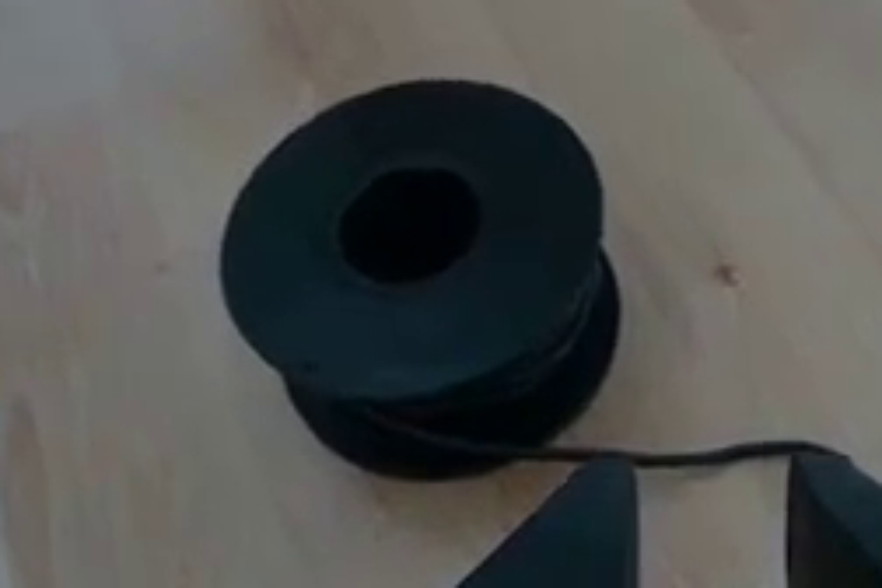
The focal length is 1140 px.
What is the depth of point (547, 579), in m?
0.077
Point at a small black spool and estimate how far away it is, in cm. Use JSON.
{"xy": [421, 288], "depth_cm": 18.6}
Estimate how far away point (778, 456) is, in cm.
20.2
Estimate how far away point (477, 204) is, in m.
0.196
